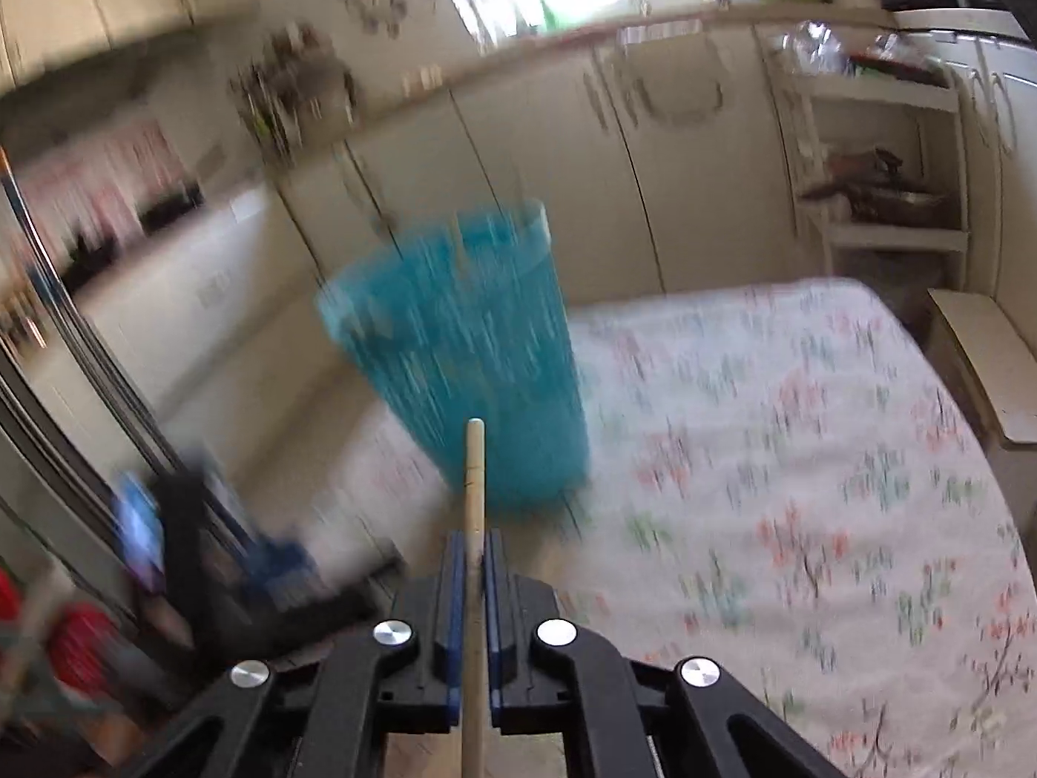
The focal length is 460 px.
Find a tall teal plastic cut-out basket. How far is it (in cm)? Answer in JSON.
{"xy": [456, 332], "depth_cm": 19.4}
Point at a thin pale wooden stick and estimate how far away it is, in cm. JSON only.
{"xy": [476, 446], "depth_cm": 15.4}
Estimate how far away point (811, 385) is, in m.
0.251
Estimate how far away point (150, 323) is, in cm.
94.6
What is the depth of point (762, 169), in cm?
71.8
